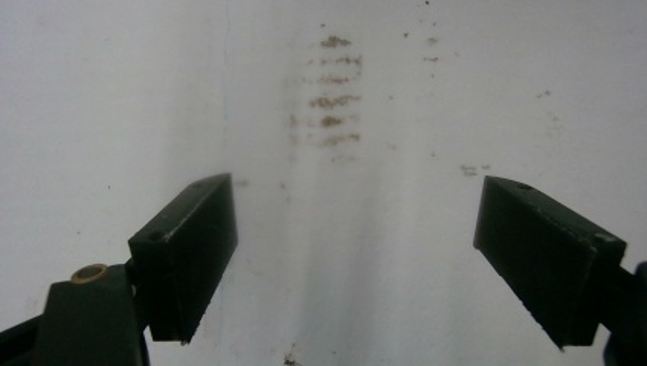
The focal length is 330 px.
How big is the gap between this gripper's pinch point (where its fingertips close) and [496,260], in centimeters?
4.7

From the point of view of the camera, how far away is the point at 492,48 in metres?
0.182

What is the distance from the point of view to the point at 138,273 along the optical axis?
0.069 meters

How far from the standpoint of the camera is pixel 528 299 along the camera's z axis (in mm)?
82

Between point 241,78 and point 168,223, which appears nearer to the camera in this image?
point 168,223

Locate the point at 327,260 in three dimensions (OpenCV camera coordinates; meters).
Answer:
(0.002, 0.042, 0.184)

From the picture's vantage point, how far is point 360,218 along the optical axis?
0.601 feet

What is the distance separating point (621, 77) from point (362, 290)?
18.2 cm

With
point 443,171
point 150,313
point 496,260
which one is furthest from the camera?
point 443,171

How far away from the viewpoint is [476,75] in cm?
18.2

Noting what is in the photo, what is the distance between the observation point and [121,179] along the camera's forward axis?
19.1 cm

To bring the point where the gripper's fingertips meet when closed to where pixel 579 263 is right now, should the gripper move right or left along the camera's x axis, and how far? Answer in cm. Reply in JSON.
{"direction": "right", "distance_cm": 4.2}

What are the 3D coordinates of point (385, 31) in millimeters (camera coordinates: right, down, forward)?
(35, -86, 186)

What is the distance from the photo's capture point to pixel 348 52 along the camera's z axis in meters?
0.186

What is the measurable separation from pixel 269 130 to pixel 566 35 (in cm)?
17.2

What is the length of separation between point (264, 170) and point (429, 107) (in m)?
0.098

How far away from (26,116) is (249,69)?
13.7cm

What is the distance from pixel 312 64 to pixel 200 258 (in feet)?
0.452

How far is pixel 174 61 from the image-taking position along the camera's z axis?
7.53 inches

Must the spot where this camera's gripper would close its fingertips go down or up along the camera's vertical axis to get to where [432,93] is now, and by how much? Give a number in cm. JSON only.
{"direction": "up", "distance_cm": 5.7}

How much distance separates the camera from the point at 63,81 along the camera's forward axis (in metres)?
0.195

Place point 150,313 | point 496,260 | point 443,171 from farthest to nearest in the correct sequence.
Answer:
point 443,171 > point 496,260 > point 150,313

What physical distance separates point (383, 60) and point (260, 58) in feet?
0.230

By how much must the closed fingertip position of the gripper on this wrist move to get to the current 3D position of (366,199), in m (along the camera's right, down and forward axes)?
(0.014, 0.001, 0.070)

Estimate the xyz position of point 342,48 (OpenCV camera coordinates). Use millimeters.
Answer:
(11, -76, 186)

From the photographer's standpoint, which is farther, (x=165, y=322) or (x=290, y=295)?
(x=290, y=295)
